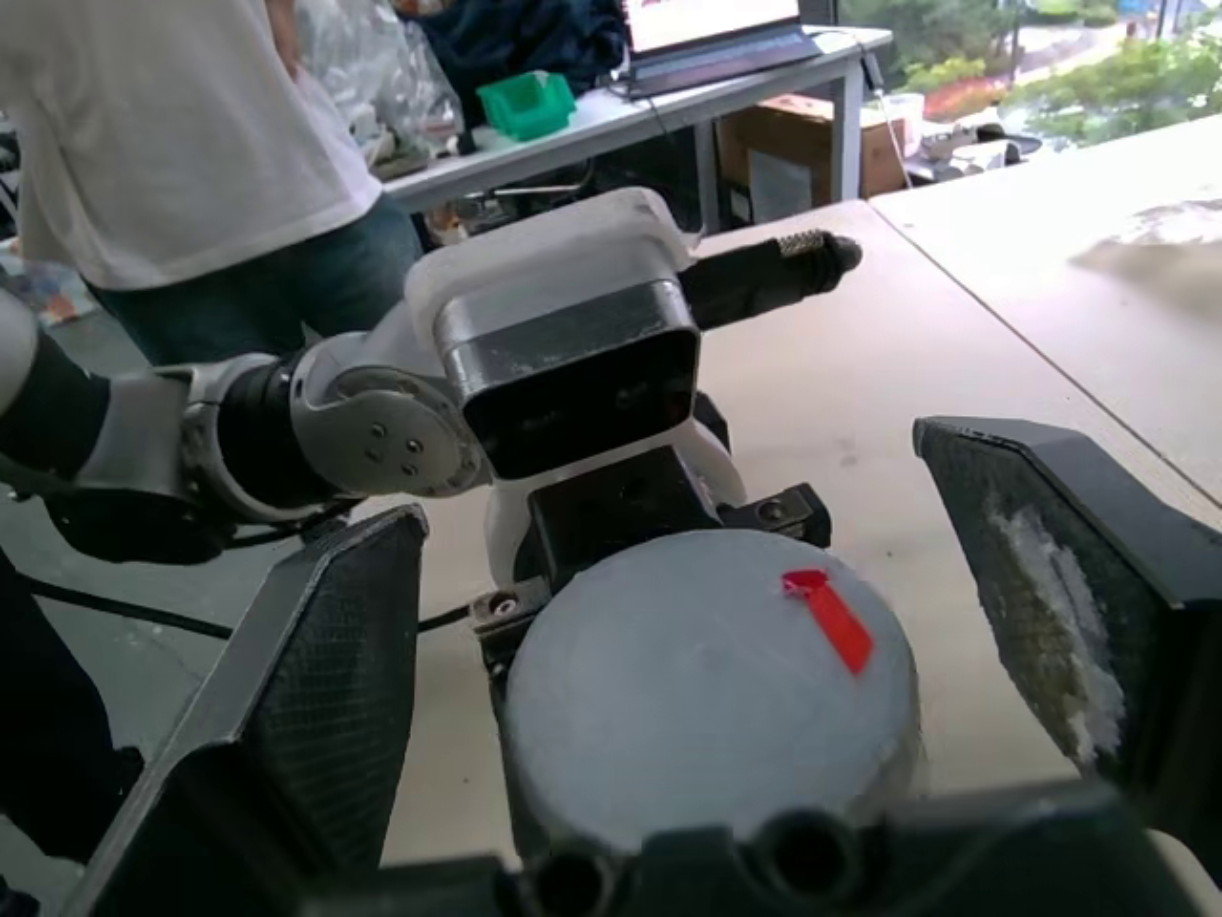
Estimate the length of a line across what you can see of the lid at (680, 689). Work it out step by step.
Real size ≈ 4.8 cm
Edges: (505, 709), (913, 664)
Apparent size = √((913 − 505)² + (709 − 664)²) = 410 px
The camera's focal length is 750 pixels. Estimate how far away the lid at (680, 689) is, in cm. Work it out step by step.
Distance = focal length × real size / apparent size = 750 × 4.8 / 410 = 8.8 cm
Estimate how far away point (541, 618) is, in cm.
9.9
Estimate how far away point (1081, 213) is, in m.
0.505
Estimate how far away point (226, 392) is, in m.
0.264
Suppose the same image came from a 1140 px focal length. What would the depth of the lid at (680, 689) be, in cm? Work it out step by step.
Distance = focal length × real size / apparent size = 1140 × 4.8 / 410 = 13.3 cm
